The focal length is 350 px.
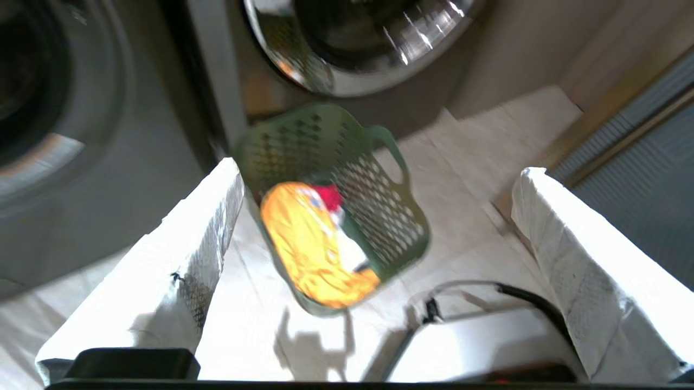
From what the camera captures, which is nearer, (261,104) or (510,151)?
(261,104)

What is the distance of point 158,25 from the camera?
475 mm

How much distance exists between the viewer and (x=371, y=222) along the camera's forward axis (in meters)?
0.805

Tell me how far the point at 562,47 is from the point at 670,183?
1.960 ft

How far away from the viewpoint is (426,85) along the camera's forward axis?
85.6 cm

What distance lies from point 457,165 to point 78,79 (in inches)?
35.22

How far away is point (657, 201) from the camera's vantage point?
0.629 metres

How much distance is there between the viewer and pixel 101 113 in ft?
1.679

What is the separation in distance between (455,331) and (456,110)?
0.723 metres

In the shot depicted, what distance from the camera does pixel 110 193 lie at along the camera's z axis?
2.074 ft

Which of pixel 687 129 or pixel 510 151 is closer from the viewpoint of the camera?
pixel 687 129

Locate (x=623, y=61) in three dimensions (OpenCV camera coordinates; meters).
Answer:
(0.820, -0.401, 1.031)

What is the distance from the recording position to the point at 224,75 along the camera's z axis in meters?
0.568

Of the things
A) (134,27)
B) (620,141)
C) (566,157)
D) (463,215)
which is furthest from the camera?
(463,215)

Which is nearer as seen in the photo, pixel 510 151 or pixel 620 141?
pixel 620 141

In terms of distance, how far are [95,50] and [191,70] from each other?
151 mm

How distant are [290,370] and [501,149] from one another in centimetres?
86.6

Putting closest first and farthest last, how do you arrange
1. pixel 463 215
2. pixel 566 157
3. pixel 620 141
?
pixel 620 141
pixel 566 157
pixel 463 215

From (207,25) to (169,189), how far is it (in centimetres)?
36.8

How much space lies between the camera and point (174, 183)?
72.0 centimetres

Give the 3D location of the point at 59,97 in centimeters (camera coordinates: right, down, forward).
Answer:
(-38.2, -13.2, 46.5)

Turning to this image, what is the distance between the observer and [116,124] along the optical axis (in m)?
0.538

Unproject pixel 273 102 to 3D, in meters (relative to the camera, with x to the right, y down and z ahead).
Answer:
(-0.135, -0.175, 0.651)
